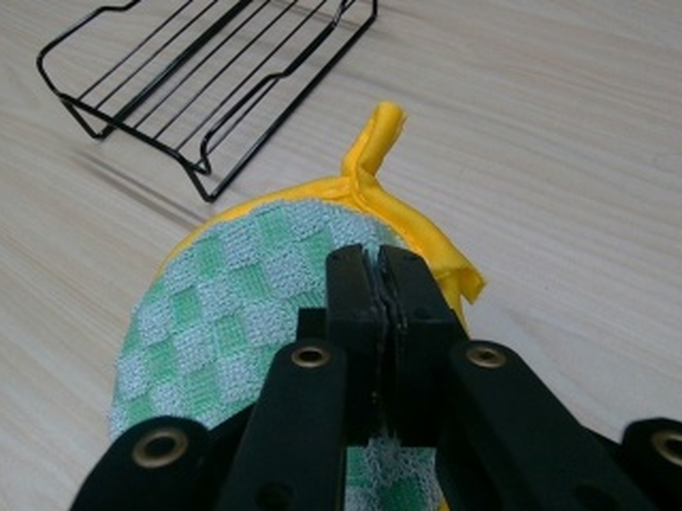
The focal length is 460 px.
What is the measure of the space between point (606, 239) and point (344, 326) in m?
0.22

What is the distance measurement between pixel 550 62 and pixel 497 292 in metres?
0.17

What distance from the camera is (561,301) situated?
0.23 m

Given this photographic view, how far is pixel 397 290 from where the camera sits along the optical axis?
0.283 feet

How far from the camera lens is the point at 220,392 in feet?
0.37

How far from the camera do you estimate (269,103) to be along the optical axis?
0.32 metres

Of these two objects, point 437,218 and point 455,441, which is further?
point 437,218

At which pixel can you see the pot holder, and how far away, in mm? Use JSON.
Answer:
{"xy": [231, 320], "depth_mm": 127}

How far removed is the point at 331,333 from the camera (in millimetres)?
78

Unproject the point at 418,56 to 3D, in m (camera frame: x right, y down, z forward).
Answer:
(0.054, -0.139, 0.324)

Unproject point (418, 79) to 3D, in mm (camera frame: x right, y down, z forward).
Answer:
(52, -119, 314)

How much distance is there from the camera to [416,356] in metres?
0.08

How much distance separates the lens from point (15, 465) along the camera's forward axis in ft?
0.72

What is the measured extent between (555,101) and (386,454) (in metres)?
0.28

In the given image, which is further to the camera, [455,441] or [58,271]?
[58,271]

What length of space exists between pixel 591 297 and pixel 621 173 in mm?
81

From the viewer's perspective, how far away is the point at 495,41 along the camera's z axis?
325 millimetres

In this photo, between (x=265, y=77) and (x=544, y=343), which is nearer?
(x=544, y=343)
